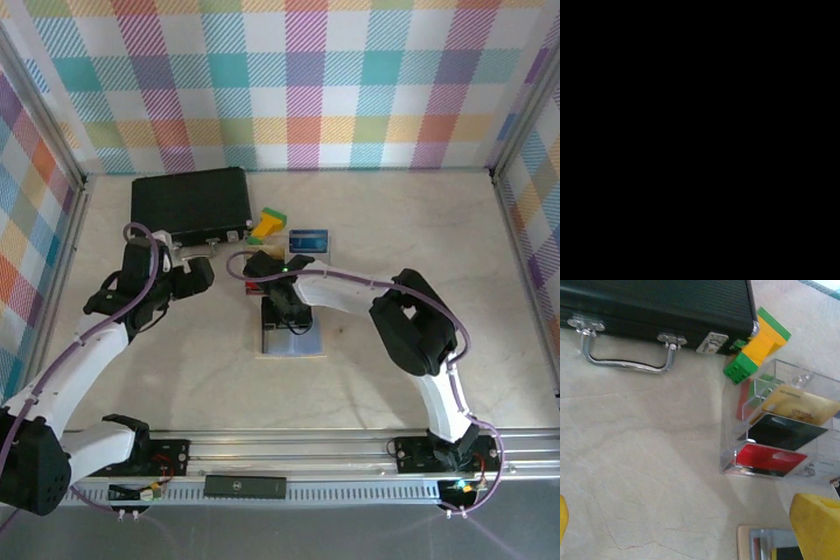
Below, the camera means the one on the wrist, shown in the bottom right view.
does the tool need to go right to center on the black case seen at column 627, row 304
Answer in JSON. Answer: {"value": false}
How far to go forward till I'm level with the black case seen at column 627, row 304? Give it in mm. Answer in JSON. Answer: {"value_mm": 180}
